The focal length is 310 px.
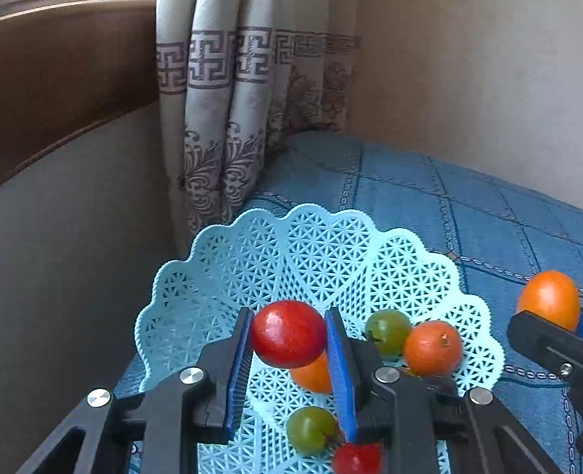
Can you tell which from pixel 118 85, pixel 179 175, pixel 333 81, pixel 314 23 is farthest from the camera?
pixel 333 81

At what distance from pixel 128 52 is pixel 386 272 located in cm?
29.9

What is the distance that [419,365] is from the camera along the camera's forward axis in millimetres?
165

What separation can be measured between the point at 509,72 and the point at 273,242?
1155mm

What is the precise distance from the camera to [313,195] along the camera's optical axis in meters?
0.345

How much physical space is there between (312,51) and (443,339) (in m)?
0.519

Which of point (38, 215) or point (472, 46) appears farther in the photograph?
point (472, 46)

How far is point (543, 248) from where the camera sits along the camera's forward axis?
32.9 cm

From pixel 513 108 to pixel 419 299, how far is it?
1.116m

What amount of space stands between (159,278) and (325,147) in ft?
1.195

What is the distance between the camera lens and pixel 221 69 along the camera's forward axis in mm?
219

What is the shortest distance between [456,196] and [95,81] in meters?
0.449

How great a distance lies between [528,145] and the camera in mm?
923

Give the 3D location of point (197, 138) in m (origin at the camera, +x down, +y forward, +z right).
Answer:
(-0.083, 0.247, -0.079)

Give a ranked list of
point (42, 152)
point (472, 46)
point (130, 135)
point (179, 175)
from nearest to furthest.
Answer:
point (42, 152) → point (130, 135) → point (179, 175) → point (472, 46)

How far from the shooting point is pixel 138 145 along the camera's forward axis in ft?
0.904

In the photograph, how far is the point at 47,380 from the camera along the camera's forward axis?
0.195 metres

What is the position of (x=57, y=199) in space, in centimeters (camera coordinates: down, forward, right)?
(-3.1, 19.8, -18.8)

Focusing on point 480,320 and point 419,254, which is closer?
point 480,320

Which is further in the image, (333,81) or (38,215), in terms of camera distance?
(333,81)

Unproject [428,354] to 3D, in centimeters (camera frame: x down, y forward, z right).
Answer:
(7.0, 16.3, 8.1)

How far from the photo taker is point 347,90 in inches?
28.29

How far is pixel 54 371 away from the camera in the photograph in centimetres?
20.4
